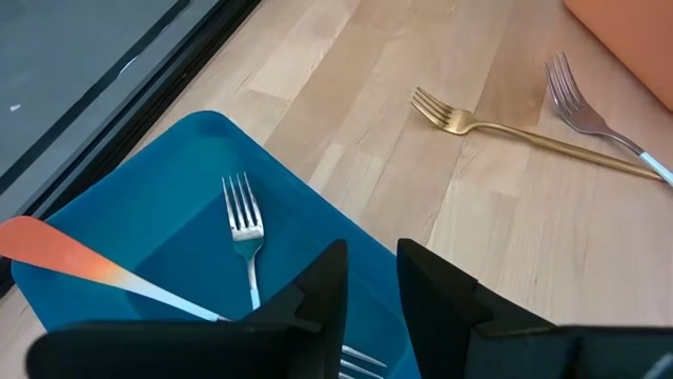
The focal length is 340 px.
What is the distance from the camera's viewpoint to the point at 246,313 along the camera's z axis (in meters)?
0.208

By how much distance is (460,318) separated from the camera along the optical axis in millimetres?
61

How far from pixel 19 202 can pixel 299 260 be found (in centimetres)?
21.0

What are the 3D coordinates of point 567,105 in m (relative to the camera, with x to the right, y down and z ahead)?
(0.180, -0.069, 0.267)

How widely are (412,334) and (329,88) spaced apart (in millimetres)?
244

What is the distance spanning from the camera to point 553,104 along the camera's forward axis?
27.0 cm

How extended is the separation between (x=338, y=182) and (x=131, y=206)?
13.3cm

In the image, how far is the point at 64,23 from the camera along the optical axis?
360 millimetres

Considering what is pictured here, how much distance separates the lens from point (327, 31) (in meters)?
0.330

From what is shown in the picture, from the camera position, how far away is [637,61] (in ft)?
0.925

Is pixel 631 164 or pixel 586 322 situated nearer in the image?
pixel 586 322

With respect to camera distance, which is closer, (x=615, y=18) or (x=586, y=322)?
(x=586, y=322)

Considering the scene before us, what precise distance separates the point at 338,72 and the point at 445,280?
0.861 ft

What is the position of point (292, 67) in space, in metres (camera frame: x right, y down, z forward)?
(-0.043, -0.114, 0.310)

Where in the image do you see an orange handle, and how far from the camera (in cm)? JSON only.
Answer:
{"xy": [89, 266], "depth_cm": 17.0}

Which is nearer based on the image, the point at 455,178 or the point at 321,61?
the point at 455,178

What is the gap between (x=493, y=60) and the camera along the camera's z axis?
29.8cm

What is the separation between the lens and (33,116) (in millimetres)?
291
